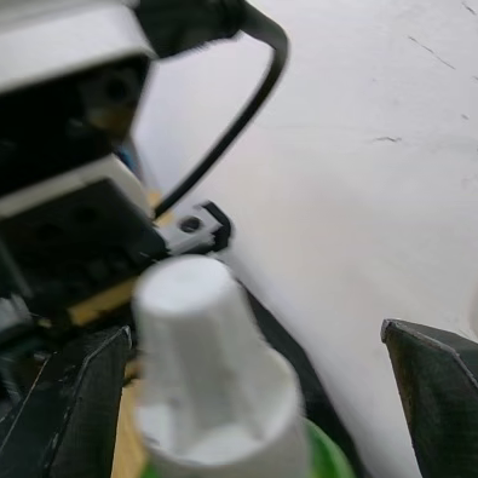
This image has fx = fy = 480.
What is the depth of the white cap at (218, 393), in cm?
7.8
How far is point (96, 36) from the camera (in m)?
0.08
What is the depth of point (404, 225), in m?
0.24
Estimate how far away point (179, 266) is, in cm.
7.4
